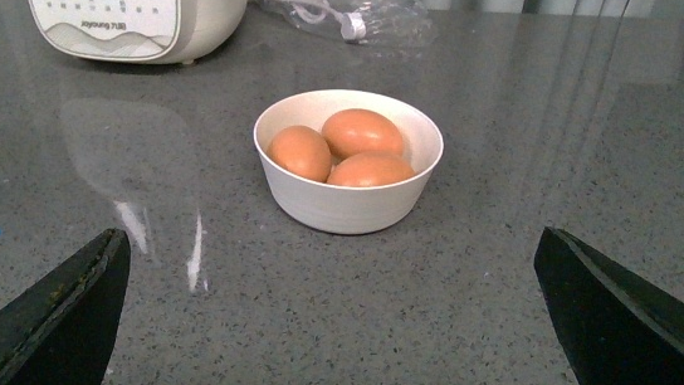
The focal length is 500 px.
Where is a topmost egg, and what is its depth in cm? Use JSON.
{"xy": [352, 131], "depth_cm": 33.3}
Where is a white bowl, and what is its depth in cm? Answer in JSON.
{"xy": [333, 209], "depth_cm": 28.2}
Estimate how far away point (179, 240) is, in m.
0.298
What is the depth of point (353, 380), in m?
0.221
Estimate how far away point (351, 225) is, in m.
0.291
